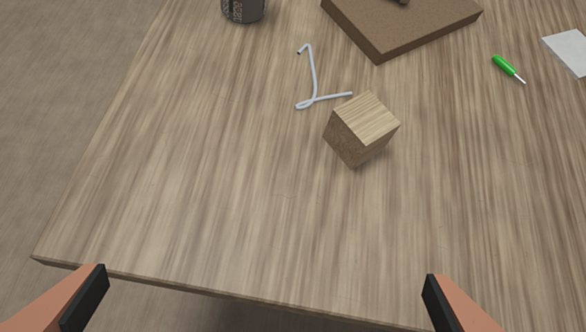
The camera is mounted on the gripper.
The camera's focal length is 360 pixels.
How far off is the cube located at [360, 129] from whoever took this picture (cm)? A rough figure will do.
That's 32 cm.
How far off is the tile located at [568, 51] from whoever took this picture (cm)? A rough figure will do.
That's 48 cm.
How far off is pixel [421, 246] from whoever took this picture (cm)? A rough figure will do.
That's 32 cm.
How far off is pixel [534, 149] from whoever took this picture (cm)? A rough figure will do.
That's 40 cm.
